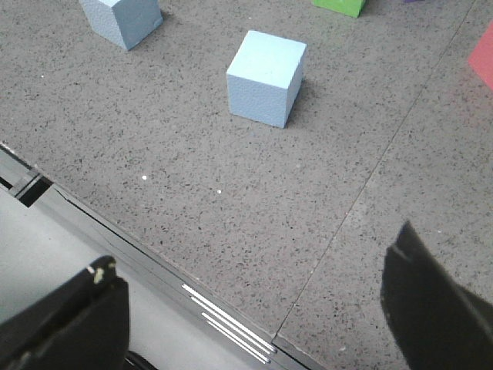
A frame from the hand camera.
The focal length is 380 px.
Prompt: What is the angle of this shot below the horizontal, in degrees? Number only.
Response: 62

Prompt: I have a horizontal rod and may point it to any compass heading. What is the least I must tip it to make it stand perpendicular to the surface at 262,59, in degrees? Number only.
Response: 89

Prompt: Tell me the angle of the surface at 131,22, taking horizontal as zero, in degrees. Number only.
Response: 89

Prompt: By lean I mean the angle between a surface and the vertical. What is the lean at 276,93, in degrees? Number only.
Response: 0

